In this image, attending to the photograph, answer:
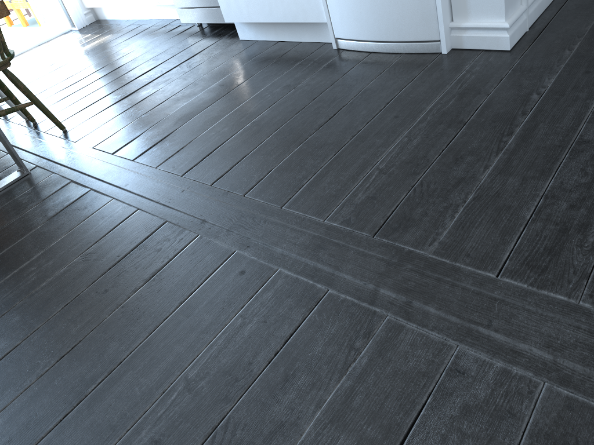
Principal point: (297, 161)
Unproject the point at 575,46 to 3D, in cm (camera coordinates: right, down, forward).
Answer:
(109, -45, 199)

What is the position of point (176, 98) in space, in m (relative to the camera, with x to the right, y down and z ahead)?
(-0.63, -0.33, 2.65)

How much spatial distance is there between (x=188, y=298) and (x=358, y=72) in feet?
4.41

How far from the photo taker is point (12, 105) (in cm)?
293

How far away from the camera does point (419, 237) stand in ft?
4.46

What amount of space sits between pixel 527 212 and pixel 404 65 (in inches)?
42.8

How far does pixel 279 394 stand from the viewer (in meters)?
1.08

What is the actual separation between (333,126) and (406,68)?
1.63ft

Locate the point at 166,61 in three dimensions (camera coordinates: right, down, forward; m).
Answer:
(-0.82, -0.63, 3.21)

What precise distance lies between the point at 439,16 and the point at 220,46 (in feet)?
4.92

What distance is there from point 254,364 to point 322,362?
0.52ft

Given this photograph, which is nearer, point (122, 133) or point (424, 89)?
point (424, 89)

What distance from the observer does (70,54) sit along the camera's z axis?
13.2 ft

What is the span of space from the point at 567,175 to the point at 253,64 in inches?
69.0

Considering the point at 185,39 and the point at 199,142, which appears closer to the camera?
the point at 199,142

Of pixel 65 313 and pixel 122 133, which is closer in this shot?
pixel 65 313

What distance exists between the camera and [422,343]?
3.59ft

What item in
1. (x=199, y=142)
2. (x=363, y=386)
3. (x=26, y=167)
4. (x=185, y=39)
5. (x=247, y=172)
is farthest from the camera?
(x=185, y=39)

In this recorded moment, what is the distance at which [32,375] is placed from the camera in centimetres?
132

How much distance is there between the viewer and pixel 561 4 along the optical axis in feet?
7.74

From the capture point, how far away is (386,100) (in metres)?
2.03

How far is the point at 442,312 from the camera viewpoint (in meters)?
1.14

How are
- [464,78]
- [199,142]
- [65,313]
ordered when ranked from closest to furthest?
1. [65,313]
2. [464,78]
3. [199,142]
